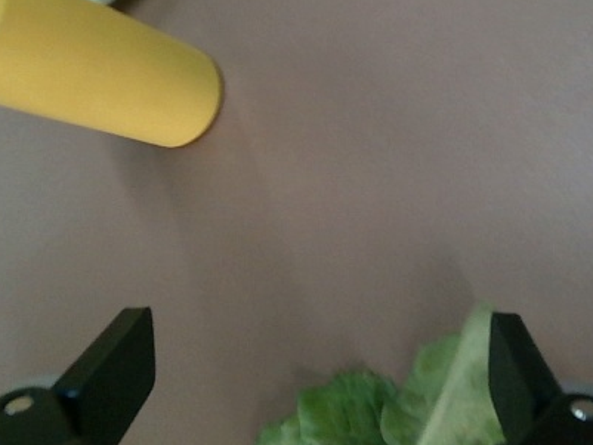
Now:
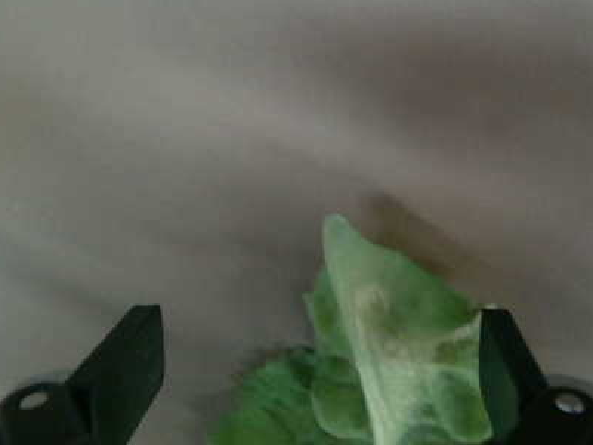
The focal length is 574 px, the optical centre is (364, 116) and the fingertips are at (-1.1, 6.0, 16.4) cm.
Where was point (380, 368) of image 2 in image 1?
[452, 404]
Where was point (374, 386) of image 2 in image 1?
[440, 415]
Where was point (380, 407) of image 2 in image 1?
[434, 429]
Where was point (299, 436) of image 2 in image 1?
[352, 430]
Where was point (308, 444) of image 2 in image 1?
[353, 440]
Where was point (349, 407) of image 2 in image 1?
[403, 429]
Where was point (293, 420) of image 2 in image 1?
[354, 418]
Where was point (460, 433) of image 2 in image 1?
out of view
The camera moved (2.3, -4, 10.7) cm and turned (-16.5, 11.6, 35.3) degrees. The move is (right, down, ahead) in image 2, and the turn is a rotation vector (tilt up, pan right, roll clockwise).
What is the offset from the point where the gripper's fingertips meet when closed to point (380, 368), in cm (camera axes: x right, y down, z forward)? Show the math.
Match in image 1: (452, 404)
Lens distortion: small
Without the rotation = (452, 404) rotated by (16.5, -11.6, -35.3) degrees = (426, 165)
Shift in y = 165 - 368 = -203 px
Pixels from centre = 165 - 116 = 49 px
Depth = (focal length * move down - pixels from centre * move ahead) / shift = (574 * (-4) - 49 * 10.7) / (-203) = (-2296 - 524.3) / (-203) = -2820.3 / (-203) = 13.9 cm
Right of the camera = (x - centre x) * depth / focal length = (380 - 364) * 13.9 / 574 = 0.4 cm
Down from the camera = (y - centre y) * depth / focal length = (368 - 116) * 13.9 / 574 = 6.1 cm
Offset = (right, down, depth) - fingertips = (0.4, 6.1, 13.9) - (-1.1, 6.0, 16.4) = (1.5, 0.1, -2.5) cm
Would closing now pinch that exact spot? yes
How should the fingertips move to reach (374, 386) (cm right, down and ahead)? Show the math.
Match in image 1: (440, 415)
Lens distortion: small
Without the rotation = (440, 415) rotated by (16.5, -11.6, -35.3) degrees = (423, 178)
Shift in y = 178 - 386 = -208 px
Pixels from centre = 178 - 116 = 62 px
Depth = (focal length * move down - pixels from centre * move ahead) / shift = (574 * (-4) - 62 * 10.7) / (-208) = (-2296 - 663.4) / (-208) = -2959.4 / (-208) = 14.2 cm
Right of the camera = (x - centre x) * depth / focal length = (374 - 364) * 14.2 / 574 = 0.2 cm
Down from the camera = (y - centre y) * depth / focal length = (386 - 116) * 14.2 / 574 = 6.7 cm
Offset = (right, down, depth) - fingertips = (0.2, 6.7, 14.2) - (-1.1, 6.0, 16.4) = (1.3, 0.7, -2.2) cm
Would closing now pinch that exact spot? yes
